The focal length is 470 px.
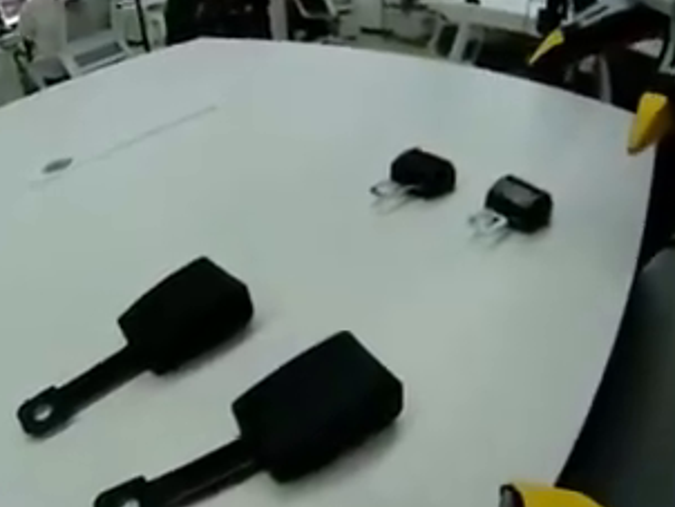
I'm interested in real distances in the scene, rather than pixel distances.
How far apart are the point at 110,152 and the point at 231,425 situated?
16.63 inches

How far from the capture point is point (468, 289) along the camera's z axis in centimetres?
31.8

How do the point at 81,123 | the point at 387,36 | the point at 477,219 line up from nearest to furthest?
the point at 477,219 → the point at 81,123 → the point at 387,36

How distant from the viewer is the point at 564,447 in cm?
21.7

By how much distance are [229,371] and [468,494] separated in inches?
5.82

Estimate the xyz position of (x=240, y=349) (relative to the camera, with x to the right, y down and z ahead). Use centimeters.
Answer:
(-5.7, 5.8, 27.4)

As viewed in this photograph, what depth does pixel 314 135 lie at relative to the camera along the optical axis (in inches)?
20.84

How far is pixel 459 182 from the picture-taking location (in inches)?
17.20

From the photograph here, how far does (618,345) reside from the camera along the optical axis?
0.891 ft

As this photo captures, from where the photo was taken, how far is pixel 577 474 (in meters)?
0.203

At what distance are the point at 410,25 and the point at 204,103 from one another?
3.853 meters

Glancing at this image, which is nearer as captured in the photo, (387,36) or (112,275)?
(112,275)

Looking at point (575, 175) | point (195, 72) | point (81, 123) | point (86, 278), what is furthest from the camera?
point (195, 72)

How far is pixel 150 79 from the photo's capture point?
2.624ft

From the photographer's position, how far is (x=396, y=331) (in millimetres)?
287

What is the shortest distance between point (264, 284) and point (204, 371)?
83 millimetres

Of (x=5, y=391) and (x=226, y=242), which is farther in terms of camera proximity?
(x=226, y=242)

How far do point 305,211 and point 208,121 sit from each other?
0.269 metres

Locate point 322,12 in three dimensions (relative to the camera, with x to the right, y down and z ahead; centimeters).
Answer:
(-3.8, -205.4, 369.8)

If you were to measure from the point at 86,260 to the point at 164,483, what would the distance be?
22.3cm

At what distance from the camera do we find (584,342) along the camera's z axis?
27.5 centimetres

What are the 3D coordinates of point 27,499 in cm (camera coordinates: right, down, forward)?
(-15.0, 13.0, 18.0)
